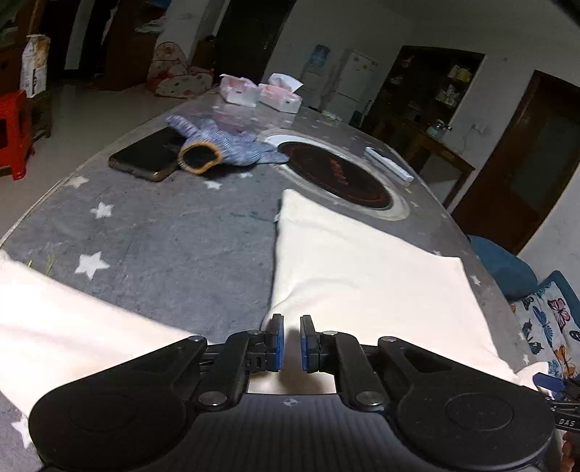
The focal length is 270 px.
Input: Which one is closer up, pixel (x=404, y=92) or pixel (x=104, y=230)?
Output: Pixel (x=104, y=230).
Input: Let me check the distance from pixel (x=404, y=92) to pixel (x=100, y=320).
Output: 468.9cm.
Input: Q: distance between pixel (x=196, y=252) and pixel (x=331, y=173)?
Output: 33.4cm.
Input: Straight-line distance, pixel (x=331, y=48) to pixel (x=104, y=230)?
Output: 498.0cm.
Input: Is pixel (x=331, y=48) nearer to the point the photo was taken from than pixel (x=331, y=173)?
Output: No.
